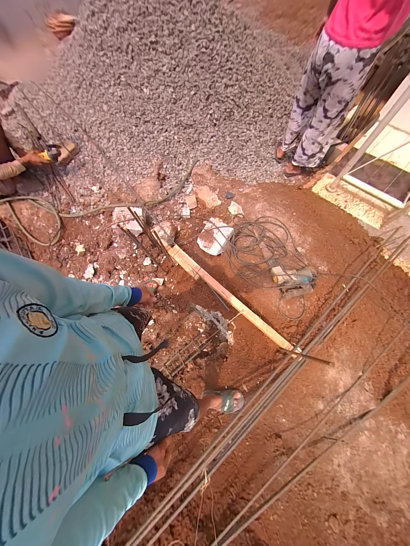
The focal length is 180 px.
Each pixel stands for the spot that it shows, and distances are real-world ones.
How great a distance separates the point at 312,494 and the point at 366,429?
37.1 cm

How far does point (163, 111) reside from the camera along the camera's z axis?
1293 mm

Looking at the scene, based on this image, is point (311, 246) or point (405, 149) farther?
point (405, 149)

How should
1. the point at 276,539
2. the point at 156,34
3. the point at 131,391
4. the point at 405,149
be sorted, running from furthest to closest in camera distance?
the point at 405,149, the point at 156,34, the point at 276,539, the point at 131,391

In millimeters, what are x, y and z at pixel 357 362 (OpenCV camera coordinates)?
(789, 466, 914)

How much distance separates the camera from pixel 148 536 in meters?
0.69

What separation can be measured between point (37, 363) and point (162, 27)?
6.303 feet

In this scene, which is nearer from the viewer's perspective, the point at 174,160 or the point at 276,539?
the point at 276,539

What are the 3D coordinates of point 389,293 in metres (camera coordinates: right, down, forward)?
(1.216, 0.137, 1.165)

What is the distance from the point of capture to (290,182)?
1599mm

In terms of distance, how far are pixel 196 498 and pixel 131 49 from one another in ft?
8.34

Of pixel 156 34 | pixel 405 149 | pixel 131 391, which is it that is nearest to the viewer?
pixel 131 391

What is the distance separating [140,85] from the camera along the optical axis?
1.24m

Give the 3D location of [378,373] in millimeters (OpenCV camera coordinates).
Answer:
(901, 522, 916)

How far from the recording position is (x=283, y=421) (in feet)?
2.93

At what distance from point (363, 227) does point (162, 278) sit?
152.1 cm

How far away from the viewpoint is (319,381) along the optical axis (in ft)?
2.87

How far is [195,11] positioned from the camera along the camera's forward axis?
3.818 ft

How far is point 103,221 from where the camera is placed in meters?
1.24

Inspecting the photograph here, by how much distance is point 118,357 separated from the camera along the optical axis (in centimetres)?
37.2

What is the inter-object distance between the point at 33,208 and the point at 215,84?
164.6 cm

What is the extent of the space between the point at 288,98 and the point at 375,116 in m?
0.77
